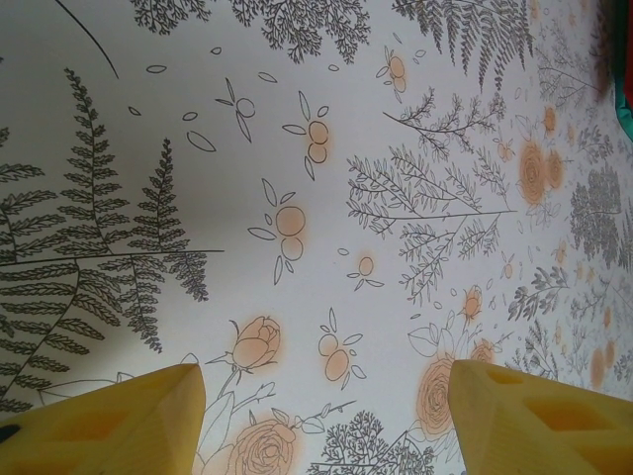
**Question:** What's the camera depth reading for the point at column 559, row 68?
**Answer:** 30.8 cm.

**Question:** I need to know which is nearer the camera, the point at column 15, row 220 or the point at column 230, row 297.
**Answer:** The point at column 15, row 220.

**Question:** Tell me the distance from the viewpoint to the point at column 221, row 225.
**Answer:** 12.4 cm.

